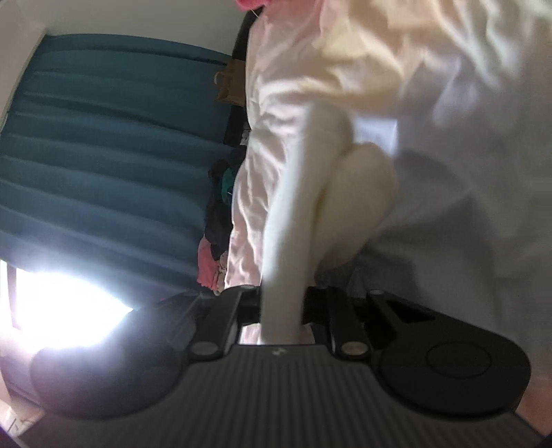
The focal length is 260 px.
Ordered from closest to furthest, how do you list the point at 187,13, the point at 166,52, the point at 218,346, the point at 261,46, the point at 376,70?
1. the point at 218,346
2. the point at 376,70
3. the point at 261,46
4. the point at 187,13
5. the point at 166,52

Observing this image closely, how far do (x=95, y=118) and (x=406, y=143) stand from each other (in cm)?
185.7

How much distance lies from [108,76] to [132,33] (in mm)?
386

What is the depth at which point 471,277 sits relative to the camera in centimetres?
11.4

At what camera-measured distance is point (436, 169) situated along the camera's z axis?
14.7 centimetres

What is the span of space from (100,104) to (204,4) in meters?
0.947

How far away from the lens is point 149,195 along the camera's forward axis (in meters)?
1.461

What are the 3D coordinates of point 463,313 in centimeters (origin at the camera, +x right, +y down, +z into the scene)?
(10.4, 5.4, 11.1)

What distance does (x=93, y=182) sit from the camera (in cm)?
131.9

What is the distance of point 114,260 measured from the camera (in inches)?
54.28

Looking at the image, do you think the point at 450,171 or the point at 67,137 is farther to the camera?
the point at 67,137

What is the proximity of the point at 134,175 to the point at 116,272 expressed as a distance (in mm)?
637

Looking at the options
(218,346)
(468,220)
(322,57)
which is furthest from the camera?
(322,57)

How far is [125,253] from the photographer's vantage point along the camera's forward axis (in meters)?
1.408

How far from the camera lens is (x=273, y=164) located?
0.430 m

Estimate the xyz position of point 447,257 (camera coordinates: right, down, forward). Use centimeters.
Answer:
(10.1, 2.4, 13.1)

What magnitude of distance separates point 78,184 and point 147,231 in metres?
0.596

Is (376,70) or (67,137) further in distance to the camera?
(67,137)

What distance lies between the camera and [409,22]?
0.177 metres

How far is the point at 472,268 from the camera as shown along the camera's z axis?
0.115m

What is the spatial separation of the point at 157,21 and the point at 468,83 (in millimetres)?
1901

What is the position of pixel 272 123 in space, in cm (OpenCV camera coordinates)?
(-1.7, -17.4, 44.8)

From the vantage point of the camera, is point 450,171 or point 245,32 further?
point 245,32
